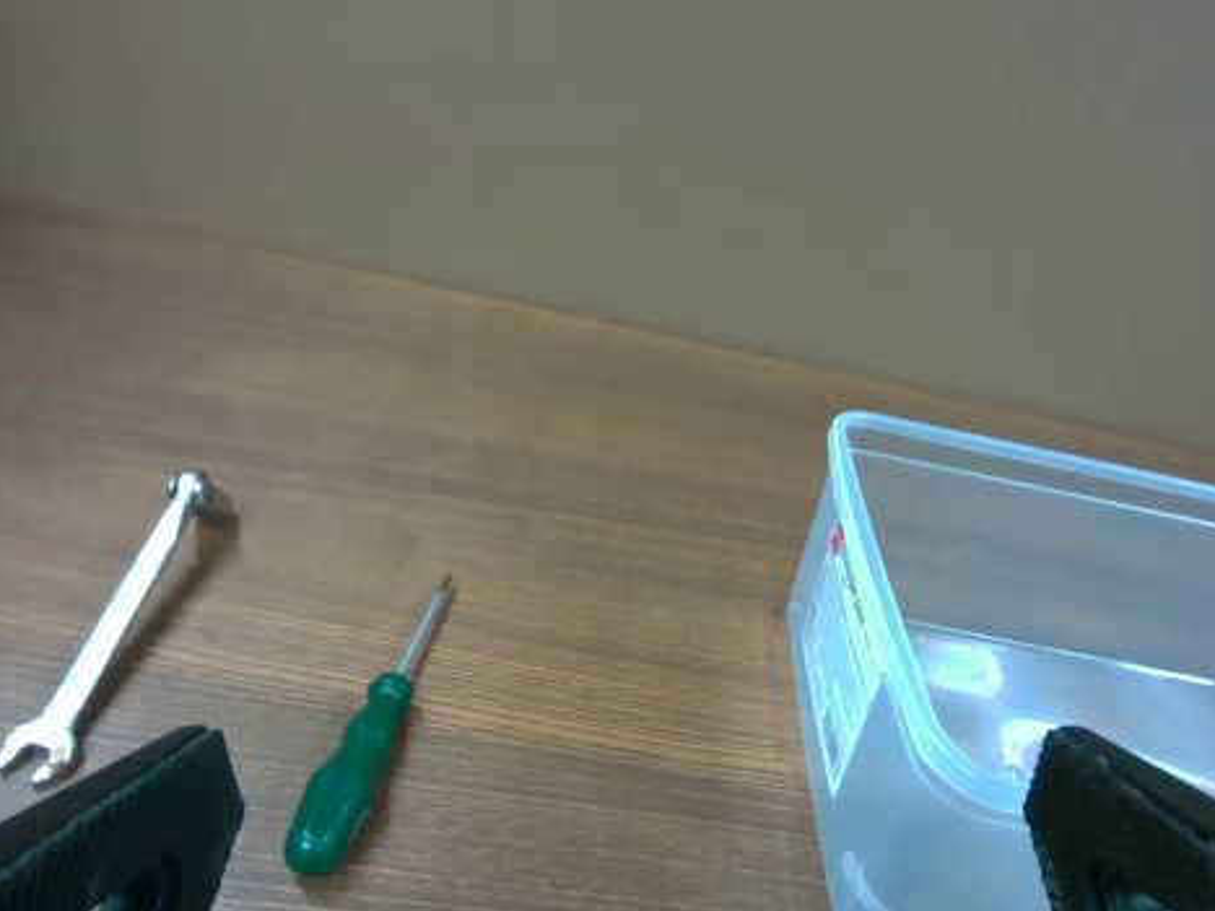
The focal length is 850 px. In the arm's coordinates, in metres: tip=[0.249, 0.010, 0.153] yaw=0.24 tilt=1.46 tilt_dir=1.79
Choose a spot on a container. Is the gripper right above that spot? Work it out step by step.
Container: at (1044, 587)
Where the gripper would land: below the picture
Error right in the picture ≈ 0.214 m
Error up in the picture ≈ 0.228 m
Picture right, in the arm's axes = (cos(yaw), sin(yaw)) = (cos(0.24), sin(0.24)) = (0.971, 0.238)
Picture up, in the arm's axes = (-sin(yaw), cos(yaw)) = (-0.238, 0.971)
Move = error right * picture right + error up * picture up = 0.214 * (0.971, 0.238) + 0.228 * (-0.238, 0.971) = (0.154, 0.272) m
Goal = tip + move = (0.249, 0.010) + (0.154, 0.272) = (0.403, 0.282) m
Distance to move = sqrt(0.154^2 + 0.272^2) = 0.313 m
Lined up (within 0.02 m)? 0.313 >= 0.02, so no
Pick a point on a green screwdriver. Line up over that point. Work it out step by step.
Green screwdriver: at (341, 790)
Where the gripper would land: below the picture
Error right in the picture ≈ -0.058 m
Error up in the picture ≈ 0.096 m
Picture right, in the arm's axes = (cos(yaw), sin(yaw)) = (cos(0.24), sin(0.24)) = (0.971, 0.238)
Picture up, in the arm's axes = (-sin(yaw), cos(yaw)) = (-0.238, 0.971)
Move = error right * picture right + error up * picture up = -0.058 * (0.971, 0.238) + 0.096 * (-0.238, 0.971) = (-0.079, 0.079) m
Goal = tip + move = (0.249, 0.010) + (-0.079, 0.079) = (0.170, 0.089) m
Distance to move = sqrt((-0.079)^2 + 0.079^2) = 0.112 m
Lined up before the move (within 0.02 m)? 0.112 >= 0.02, so no
